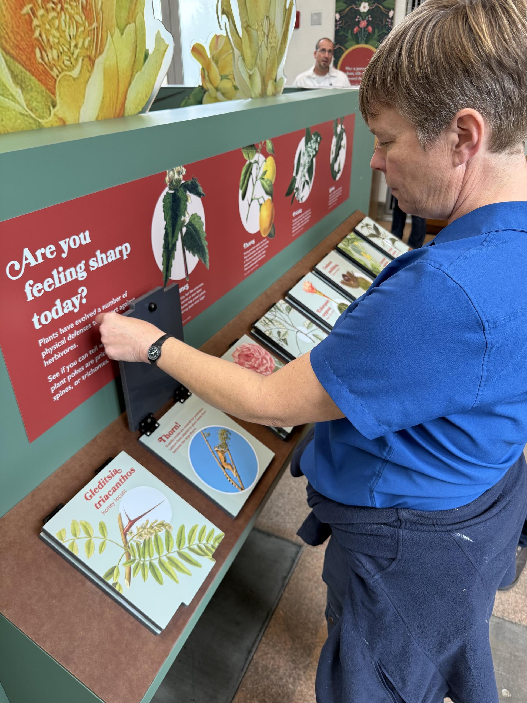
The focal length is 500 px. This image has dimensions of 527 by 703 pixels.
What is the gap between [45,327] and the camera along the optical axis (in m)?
0.96

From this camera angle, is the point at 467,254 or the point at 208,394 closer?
the point at 467,254

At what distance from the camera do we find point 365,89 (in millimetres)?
812

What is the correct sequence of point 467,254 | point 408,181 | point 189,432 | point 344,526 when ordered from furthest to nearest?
1. point 189,432
2. point 344,526
3. point 408,181
4. point 467,254

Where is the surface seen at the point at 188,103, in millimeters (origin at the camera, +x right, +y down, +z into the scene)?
(-263, -867, 1759)

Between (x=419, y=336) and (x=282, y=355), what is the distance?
36.6 inches

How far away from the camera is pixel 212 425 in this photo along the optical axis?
1313 millimetres

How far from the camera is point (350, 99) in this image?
2318mm

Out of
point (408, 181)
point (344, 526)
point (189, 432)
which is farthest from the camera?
point (189, 432)

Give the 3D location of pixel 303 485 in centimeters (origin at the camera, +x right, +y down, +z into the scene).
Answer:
(19, 65, 242)

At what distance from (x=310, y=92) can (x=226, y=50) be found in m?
0.66

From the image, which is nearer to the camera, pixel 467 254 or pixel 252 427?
pixel 467 254

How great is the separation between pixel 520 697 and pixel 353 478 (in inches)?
48.7

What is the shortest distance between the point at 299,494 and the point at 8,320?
5.76ft

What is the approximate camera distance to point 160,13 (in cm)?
132

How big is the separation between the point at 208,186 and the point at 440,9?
31.5 inches

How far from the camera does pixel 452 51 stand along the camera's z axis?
2.24ft

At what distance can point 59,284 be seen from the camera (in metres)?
0.97

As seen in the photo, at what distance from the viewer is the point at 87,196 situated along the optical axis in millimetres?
990

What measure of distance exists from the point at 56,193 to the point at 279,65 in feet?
4.73

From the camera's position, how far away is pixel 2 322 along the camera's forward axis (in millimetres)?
868

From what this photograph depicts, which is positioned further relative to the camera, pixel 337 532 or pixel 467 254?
pixel 337 532

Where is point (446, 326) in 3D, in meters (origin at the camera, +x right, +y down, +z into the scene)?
(0.25, -0.03, 0.67)
